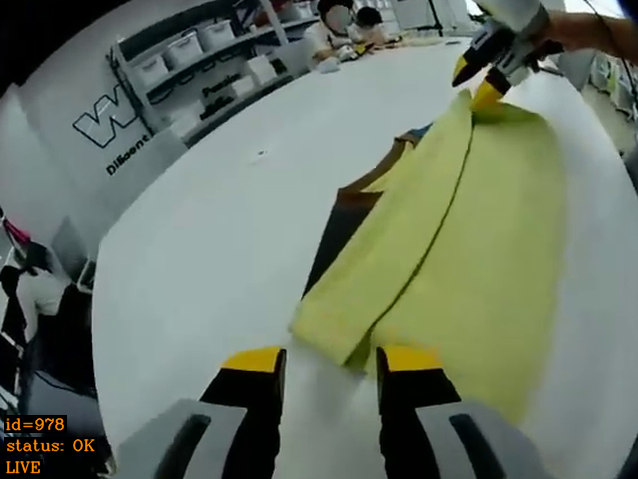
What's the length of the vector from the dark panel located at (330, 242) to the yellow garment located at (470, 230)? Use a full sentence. The straight-line distance between the dark panel located at (330, 242) and the yellow garment located at (470, 230) is 114 mm.
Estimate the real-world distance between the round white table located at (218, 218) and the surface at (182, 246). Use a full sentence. The distance from the round white table located at (218, 218) to the surface at (182, 246) is 66 mm.
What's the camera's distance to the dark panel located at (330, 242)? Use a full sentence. From the viewpoint of this photo, the dark panel located at (330, 242) is 206 mm away.
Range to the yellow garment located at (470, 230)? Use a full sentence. The yellow garment located at (470, 230) lies at roughly 152 mm from the camera.
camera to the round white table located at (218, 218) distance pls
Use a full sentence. The camera's distance to the round white table located at (218, 218) comes out to 320 mm.
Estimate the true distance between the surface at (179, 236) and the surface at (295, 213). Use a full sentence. The straight-line distance between the surface at (179, 236) and the surface at (295, 213) is 212 mm.
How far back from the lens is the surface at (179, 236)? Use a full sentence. The z-distance from the camera to the surface at (179, 236) is 337 mm.
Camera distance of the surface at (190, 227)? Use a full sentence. Looking through the camera, the surface at (190, 227) is about 339 mm away.
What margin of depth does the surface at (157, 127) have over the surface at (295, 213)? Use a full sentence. In this image, the surface at (157, 127) is behind the surface at (295, 213) by roughly 1180 mm.
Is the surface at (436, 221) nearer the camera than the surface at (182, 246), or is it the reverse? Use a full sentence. Comparing how far the surface at (436, 221) and the surface at (182, 246) are from the camera, the nearer is the surface at (436, 221).
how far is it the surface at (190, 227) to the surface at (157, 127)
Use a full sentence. Between the surface at (190, 227) and the surface at (157, 127), the distance is 1748 mm.
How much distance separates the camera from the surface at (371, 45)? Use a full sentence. From the viewpoint of this photo, the surface at (371, 45) is 942 mm away.
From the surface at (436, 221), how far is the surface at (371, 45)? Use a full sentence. The distance of the surface at (436, 221) from the surface at (371, 45) is about 1266 mm.
